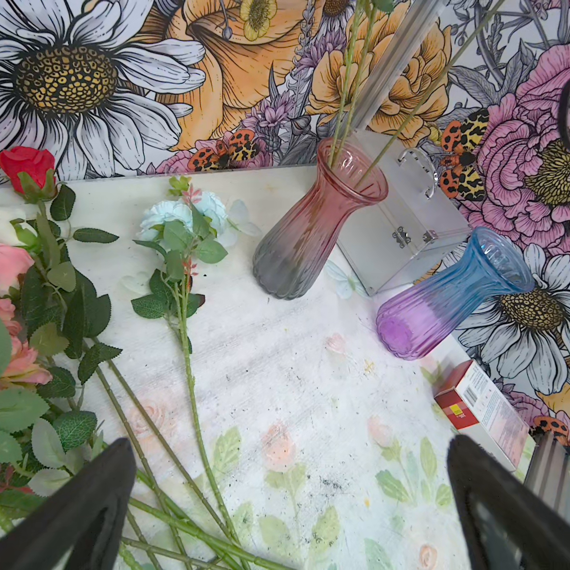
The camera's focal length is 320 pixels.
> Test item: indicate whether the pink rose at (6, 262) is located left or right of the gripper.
Left
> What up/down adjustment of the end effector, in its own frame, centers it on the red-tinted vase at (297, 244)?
Down: 7.2 centimeters
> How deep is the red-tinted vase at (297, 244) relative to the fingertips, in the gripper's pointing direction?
34.3 centimeters
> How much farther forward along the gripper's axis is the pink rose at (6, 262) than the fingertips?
22.1 centimeters
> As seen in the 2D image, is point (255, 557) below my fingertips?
Yes
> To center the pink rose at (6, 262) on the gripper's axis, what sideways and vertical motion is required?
Left: 28.1 centimeters, down: 4.1 centimeters
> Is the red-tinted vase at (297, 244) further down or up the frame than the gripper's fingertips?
Up
